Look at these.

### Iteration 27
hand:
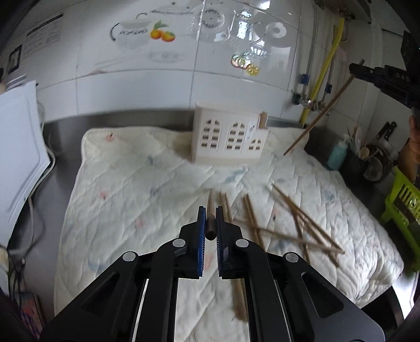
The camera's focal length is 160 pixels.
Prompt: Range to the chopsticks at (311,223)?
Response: approx. 0.275 meters


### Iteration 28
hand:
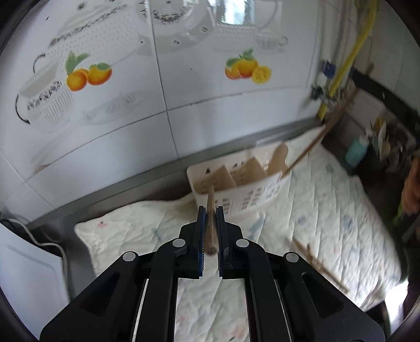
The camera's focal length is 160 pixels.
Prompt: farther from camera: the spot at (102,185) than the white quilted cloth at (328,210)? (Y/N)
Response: N

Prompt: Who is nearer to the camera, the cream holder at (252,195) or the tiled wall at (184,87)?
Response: the tiled wall

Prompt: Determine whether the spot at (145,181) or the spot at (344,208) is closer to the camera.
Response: the spot at (145,181)

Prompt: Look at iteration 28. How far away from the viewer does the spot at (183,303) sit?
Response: approx. 0.231 meters

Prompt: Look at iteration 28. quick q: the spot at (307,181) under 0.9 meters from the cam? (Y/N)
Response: Y

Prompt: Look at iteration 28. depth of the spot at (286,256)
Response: approx. 0.063 meters

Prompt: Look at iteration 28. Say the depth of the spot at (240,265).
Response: approx. 0.066 meters

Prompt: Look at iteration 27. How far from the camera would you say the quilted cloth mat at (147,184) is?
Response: approx. 0.310 meters

